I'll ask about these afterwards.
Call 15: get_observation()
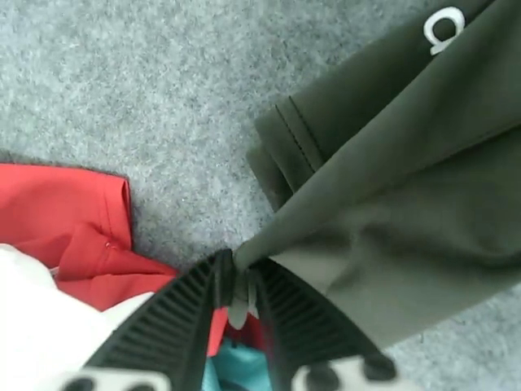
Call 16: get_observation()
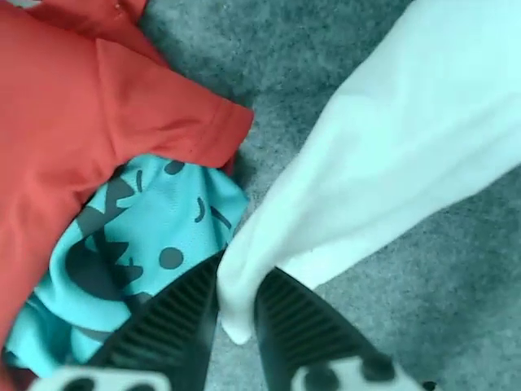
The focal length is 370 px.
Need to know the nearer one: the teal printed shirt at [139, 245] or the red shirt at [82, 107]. red shirt
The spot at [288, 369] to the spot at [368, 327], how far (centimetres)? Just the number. 16.6
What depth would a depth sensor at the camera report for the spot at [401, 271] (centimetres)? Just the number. 21.7
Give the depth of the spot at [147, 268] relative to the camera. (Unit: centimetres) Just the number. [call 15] 17.4
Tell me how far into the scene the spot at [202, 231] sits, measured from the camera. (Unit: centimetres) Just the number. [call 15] 17.7
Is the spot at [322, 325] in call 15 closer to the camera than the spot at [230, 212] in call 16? yes
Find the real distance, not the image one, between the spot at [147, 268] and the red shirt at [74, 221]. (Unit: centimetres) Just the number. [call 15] 4.9
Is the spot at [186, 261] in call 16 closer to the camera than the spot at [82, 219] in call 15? yes
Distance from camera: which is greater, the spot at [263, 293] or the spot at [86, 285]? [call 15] spot at [86, 285]
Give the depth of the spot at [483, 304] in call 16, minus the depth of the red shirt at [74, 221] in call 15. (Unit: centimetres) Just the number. 4.1
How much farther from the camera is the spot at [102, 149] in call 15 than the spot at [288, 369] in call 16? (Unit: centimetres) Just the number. 9.8
